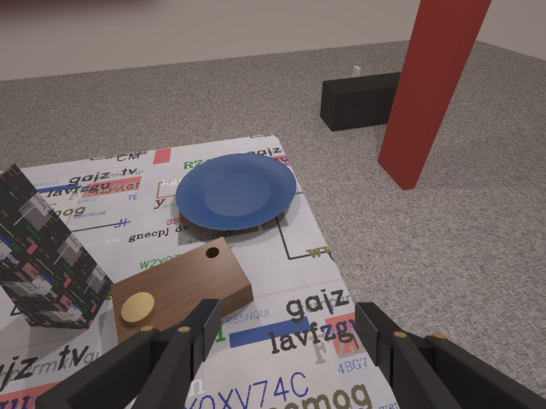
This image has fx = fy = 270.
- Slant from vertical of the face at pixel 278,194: 69 deg
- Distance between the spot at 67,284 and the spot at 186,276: 11 centimetres
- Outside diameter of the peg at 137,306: 3 centimetres
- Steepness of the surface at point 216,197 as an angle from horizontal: 0 deg
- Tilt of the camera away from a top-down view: 47 deg
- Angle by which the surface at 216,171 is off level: 22 deg
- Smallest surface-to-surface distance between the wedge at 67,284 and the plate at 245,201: 12 centimetres
